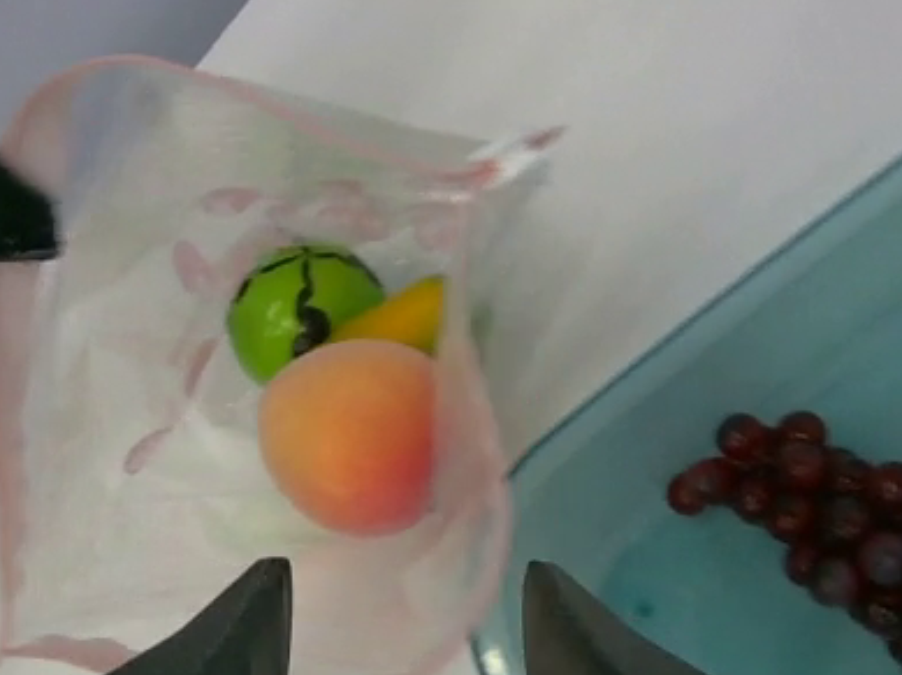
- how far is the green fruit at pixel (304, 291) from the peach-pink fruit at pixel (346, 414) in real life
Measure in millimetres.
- I get 101 mm.
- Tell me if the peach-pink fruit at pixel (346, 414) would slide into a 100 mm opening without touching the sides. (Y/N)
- Y
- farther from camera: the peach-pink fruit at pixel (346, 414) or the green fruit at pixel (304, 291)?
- Farther: the green fruit
